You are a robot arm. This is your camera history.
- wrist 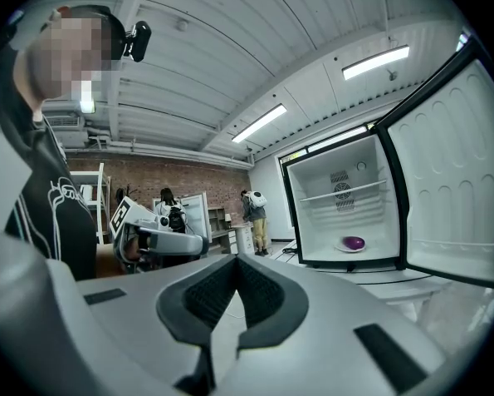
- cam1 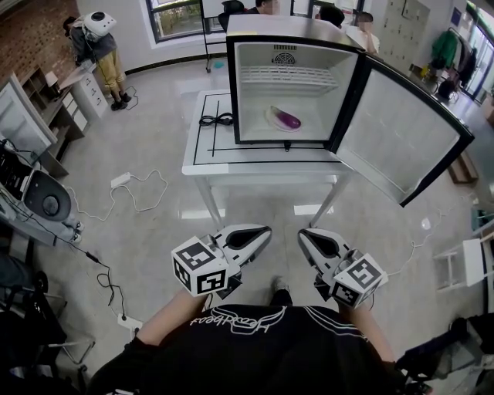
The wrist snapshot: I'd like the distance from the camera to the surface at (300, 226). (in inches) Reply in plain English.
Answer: The surface at (300, 226) has a depth from the camera of 20.2 inches.
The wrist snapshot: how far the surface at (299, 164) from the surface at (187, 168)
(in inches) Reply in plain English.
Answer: From the surface at (299, 164) to the surface at (187, 168) it is 114.7 inches.
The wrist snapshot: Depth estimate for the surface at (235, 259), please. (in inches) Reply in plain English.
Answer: The surface at (235, 259) sits 3.9 inches from the camera.
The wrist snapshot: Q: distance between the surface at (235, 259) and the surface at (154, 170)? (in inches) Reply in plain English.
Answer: distance from the surface at (235, 259) to the surface at (154, 170) is roughly 117.2 inches
